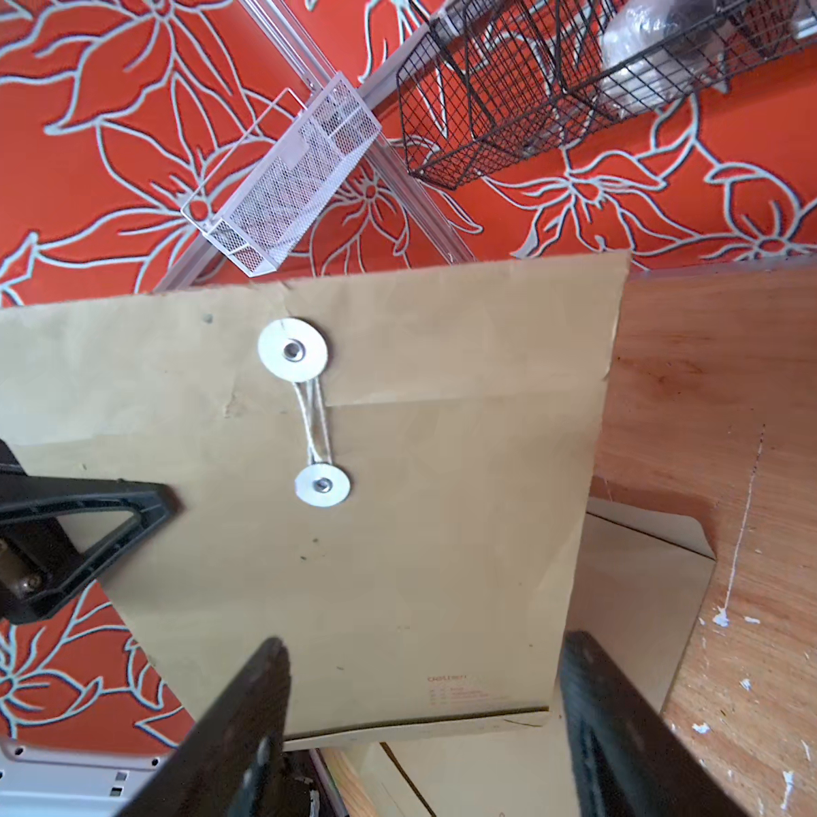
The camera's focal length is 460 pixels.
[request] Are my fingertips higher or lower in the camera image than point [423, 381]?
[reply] lower
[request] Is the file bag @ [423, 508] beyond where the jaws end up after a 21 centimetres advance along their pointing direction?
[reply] no
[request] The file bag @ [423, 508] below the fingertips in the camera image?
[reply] no
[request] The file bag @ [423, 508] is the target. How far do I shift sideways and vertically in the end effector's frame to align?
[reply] left by 0.3 centimetres, down by 5.2 centimetres
